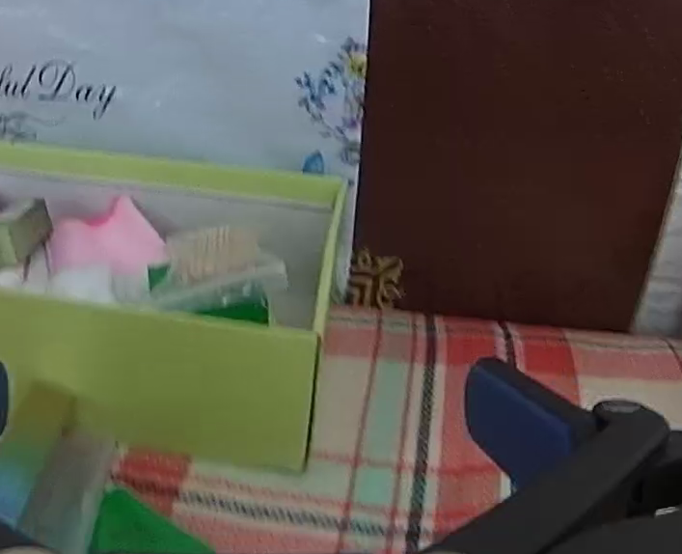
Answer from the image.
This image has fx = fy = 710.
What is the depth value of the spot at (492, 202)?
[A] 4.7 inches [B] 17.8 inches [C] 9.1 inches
B
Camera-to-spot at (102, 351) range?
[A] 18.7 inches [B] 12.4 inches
B
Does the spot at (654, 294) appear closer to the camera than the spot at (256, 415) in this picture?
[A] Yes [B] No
B
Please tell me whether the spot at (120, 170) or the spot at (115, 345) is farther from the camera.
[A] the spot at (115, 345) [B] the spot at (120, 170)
B
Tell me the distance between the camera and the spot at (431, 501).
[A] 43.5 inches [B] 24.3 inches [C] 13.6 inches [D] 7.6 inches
C
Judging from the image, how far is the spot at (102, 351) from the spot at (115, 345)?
0.3 inches.
